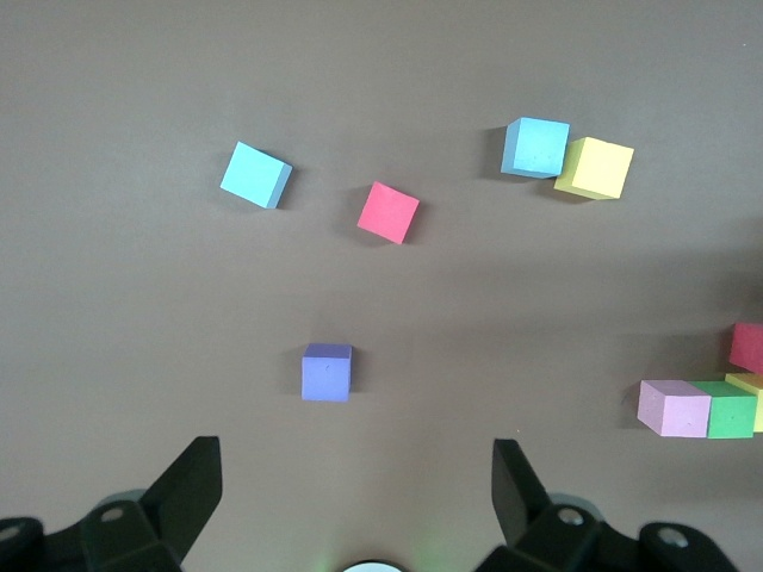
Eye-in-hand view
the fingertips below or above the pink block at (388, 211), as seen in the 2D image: below
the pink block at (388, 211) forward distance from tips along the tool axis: 41 cm
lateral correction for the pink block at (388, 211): right
